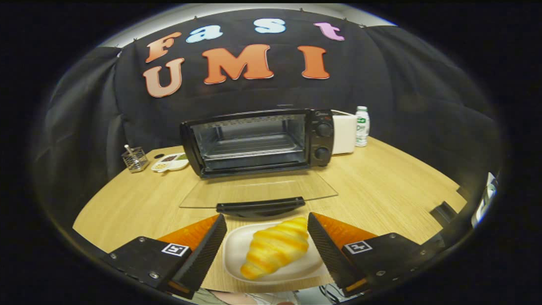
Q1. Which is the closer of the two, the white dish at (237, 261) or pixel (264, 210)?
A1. white dish at (237, 261)

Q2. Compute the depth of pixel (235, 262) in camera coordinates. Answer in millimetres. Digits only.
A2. 172

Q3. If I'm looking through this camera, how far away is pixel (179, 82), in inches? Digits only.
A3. 30

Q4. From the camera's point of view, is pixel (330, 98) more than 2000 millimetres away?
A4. no

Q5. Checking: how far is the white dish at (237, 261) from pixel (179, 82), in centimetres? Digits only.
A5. 104

